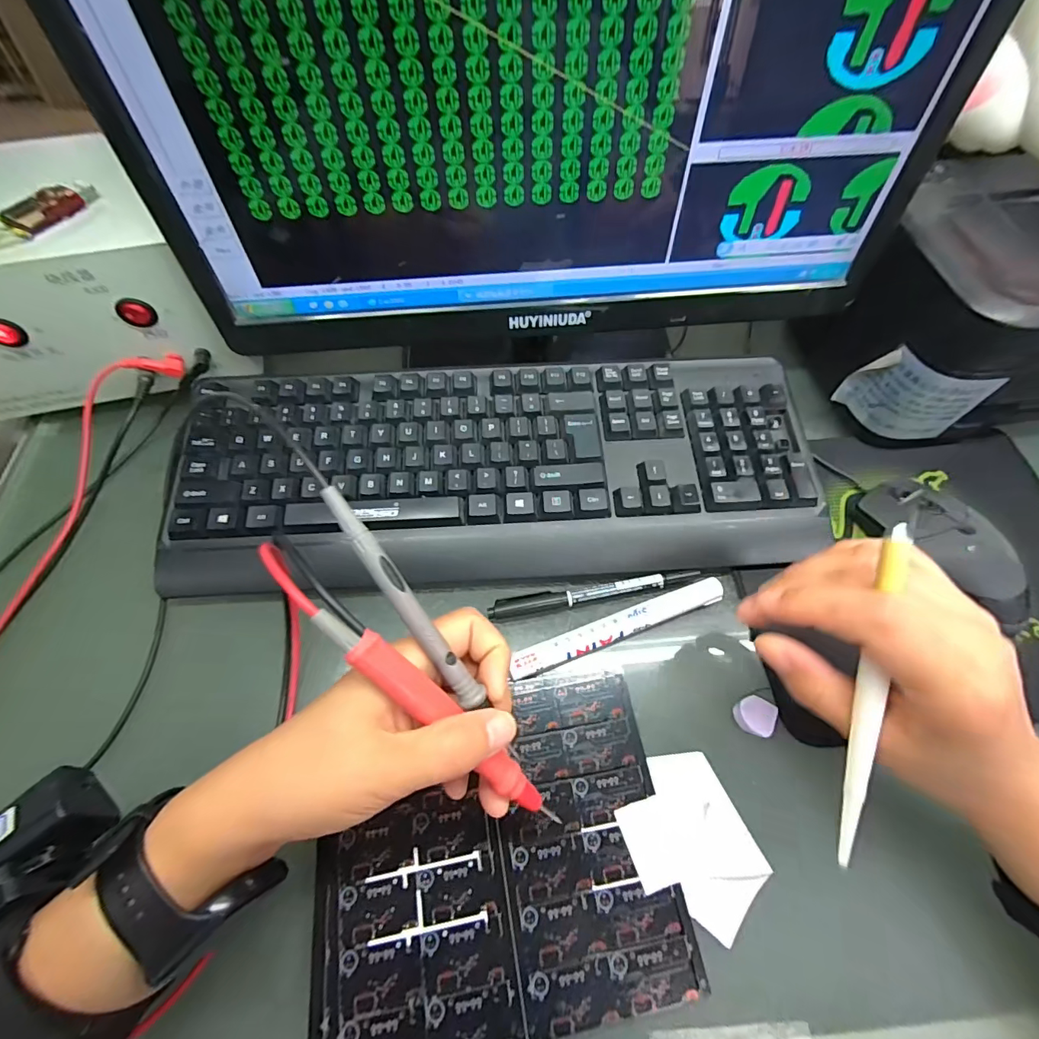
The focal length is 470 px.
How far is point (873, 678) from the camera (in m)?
0.183
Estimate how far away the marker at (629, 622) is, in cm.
29.0
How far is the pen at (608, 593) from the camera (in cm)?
30.4
